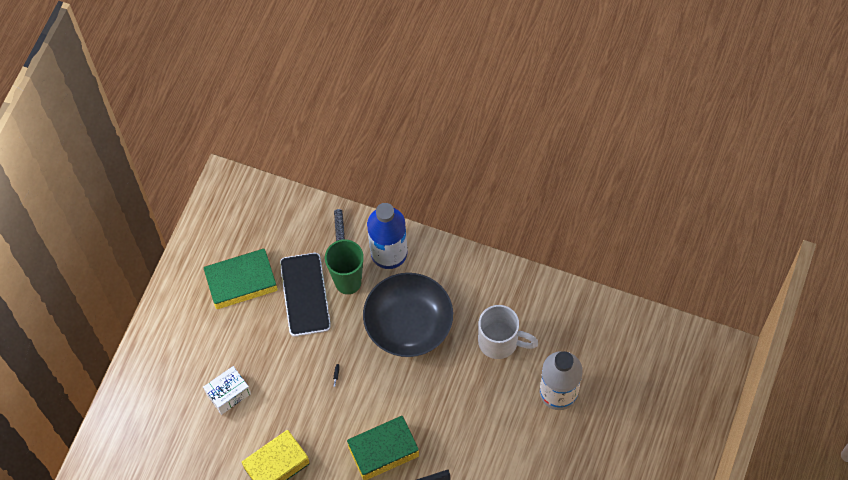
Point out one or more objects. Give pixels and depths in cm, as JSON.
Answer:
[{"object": "bowl", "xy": [408, 314], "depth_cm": 286.6}, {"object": "sponge", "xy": [277, 459], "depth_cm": 273.0}]

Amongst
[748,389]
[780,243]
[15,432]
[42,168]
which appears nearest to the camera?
[748,389]

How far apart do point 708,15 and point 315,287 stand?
138.4cm

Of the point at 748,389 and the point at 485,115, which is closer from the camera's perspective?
the point at 748,389

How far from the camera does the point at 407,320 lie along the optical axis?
9.387 ft

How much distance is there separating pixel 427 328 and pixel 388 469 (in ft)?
0.85

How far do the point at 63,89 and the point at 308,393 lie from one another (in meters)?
0.65

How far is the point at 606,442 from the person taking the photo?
2770 millimetres

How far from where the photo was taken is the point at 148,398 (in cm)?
281.7

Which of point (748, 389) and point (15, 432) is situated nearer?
point (748, 389)

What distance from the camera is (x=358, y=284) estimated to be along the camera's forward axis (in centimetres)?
286.3

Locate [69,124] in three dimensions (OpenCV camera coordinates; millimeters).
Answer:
(-608, -198, 2856)

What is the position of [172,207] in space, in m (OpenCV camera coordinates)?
(-0.550, -0.071, 3.641)

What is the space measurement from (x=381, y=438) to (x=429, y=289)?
28.4cm

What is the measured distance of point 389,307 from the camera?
9.420 ft

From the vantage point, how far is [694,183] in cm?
363.9

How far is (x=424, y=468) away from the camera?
275.8 centimetres

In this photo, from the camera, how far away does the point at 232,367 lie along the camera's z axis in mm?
2794
